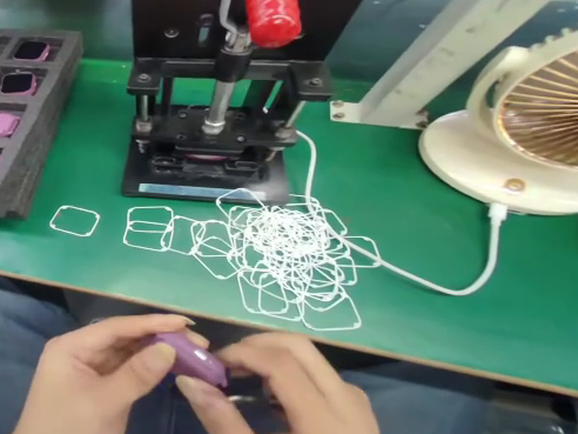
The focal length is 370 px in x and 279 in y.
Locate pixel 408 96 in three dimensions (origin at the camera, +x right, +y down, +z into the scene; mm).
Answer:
(112, -161, 438)

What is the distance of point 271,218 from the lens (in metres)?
0.387

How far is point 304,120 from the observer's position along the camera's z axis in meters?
0.476

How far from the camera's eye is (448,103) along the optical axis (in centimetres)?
50.0

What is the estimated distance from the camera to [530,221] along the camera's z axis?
460 millimetres

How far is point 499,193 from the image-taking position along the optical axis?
456 mm

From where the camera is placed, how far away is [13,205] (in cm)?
28.1

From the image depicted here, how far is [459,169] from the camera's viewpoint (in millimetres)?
462

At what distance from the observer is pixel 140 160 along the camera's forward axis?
35.9 centimetres

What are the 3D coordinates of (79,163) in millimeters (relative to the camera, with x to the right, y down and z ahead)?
(-216, -72, 364)

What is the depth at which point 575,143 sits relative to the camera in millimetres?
407
